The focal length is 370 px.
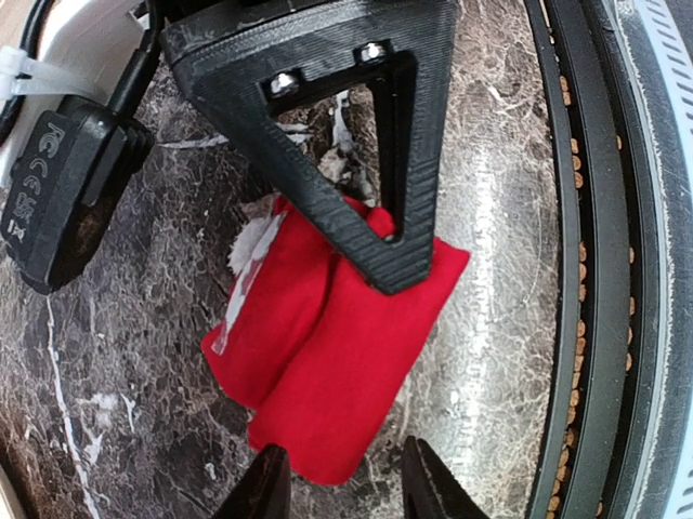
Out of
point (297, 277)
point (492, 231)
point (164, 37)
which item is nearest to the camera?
point (164, 37)

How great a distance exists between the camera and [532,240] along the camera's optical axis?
0.453 ft

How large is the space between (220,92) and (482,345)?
12.3 centimetres

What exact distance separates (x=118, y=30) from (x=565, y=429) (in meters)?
0.209

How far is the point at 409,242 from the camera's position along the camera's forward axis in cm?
10.0

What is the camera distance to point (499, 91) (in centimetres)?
14.9

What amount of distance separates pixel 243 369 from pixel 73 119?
0.095 meters

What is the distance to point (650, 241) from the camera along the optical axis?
13.2 centimetres

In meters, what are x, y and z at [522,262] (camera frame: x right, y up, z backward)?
(0.074, 0.000, -0.137)

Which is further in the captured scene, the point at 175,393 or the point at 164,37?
the point at 175,393

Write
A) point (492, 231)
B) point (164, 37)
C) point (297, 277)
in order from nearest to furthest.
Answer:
1. point (164, 37)
2. point (297, 277)
3. point (492, 231)

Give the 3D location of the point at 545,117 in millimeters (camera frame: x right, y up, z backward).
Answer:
(96, 67, -145)

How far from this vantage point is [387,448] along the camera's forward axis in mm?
131

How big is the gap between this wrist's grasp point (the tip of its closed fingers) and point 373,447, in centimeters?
4.8

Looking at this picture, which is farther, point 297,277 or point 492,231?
point 492,231

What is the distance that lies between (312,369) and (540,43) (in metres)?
0.190

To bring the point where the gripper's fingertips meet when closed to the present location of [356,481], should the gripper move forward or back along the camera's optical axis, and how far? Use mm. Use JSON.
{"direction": "forward", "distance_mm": 39}

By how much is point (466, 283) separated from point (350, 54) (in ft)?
0.319

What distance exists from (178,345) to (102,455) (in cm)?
7.6

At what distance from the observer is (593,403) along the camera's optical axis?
0.409ft

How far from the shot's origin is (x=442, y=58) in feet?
0.254

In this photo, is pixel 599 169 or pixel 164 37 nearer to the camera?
pixel 164 37

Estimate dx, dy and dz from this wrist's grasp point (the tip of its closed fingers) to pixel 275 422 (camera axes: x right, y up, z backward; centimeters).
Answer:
(-2.1, 0.2, -1.6)

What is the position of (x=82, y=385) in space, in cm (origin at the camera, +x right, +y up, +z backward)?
(-12.4, -6.0, -14.4)

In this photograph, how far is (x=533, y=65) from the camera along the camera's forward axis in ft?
0.491

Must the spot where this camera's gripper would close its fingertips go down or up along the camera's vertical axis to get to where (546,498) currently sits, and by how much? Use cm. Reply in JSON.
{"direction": "down", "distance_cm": 5.1}

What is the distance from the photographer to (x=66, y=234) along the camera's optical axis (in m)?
0.076
